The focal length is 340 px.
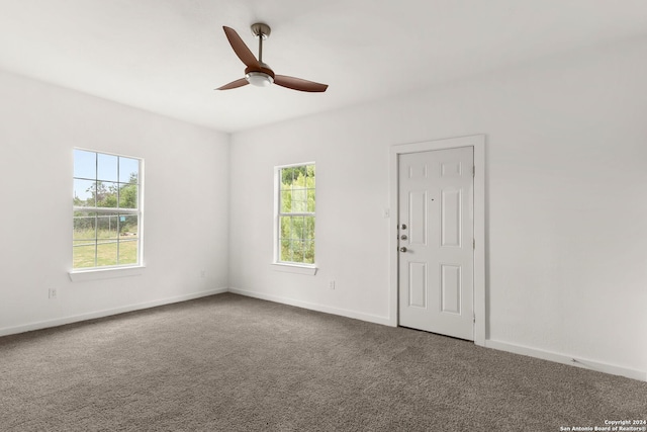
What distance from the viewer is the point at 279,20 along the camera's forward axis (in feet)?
8.41

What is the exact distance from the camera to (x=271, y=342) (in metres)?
3.41

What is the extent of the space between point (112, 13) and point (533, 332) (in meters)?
4.41

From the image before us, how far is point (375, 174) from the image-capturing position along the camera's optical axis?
13.7 feet

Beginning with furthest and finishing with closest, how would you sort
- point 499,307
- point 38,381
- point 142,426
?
point 499,307
point 38,381
point 142,426

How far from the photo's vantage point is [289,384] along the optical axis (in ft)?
8.29

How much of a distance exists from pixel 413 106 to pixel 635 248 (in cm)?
242

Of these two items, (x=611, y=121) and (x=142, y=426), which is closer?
(x=142, y=426)

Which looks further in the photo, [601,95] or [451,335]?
[451,335]

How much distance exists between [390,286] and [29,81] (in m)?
4.65

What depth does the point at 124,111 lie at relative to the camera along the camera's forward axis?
4492mm

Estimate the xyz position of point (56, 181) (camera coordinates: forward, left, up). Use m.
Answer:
(3.88, 3.09, 0.40)

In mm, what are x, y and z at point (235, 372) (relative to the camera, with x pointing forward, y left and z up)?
(2725, 718, -1271)

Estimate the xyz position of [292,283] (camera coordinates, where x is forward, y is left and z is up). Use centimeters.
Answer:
(496, 46, -100)

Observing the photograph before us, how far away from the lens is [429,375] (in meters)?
2.68

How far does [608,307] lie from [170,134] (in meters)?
5.54

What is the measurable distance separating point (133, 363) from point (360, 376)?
1931 millimetres

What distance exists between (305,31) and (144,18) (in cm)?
124

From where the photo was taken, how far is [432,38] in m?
2.79

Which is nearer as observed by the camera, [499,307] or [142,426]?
[142,426]

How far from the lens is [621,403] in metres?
2.31

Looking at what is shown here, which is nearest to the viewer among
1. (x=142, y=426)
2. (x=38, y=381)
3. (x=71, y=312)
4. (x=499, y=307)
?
(x=142, y=426)

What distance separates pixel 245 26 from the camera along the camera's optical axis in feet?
8.71
